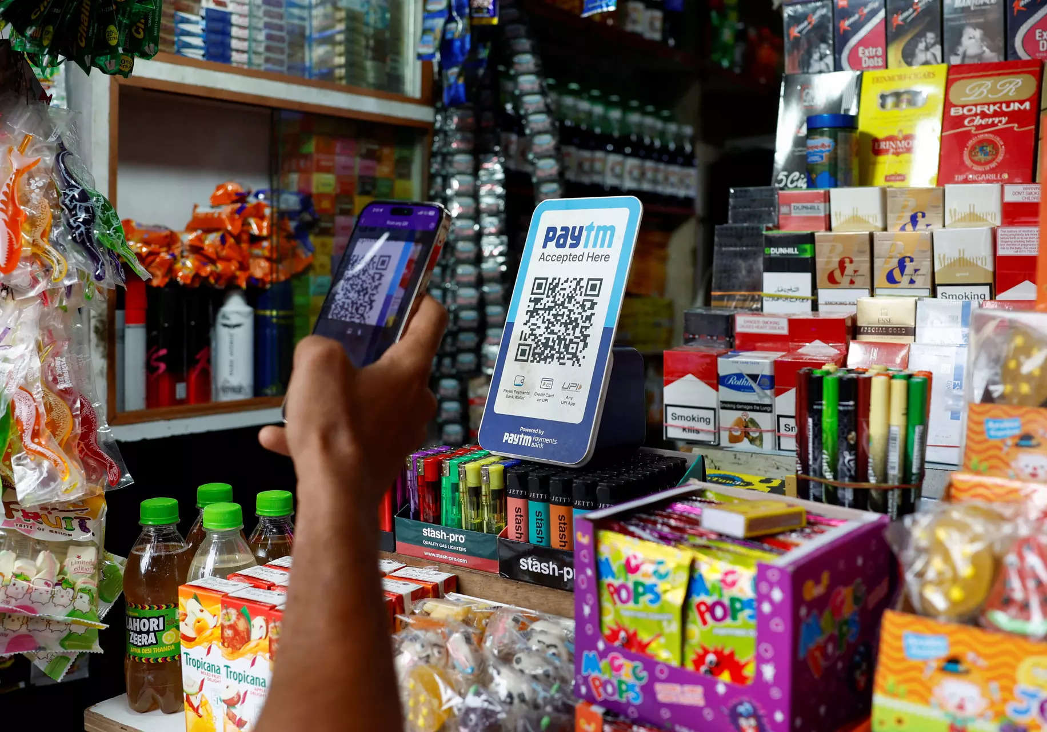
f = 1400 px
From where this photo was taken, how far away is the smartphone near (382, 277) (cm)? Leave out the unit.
109.3
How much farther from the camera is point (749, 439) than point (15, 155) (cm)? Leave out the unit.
34.9
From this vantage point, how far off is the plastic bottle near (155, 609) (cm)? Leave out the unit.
116.9
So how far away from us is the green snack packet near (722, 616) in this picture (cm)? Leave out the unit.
88.1
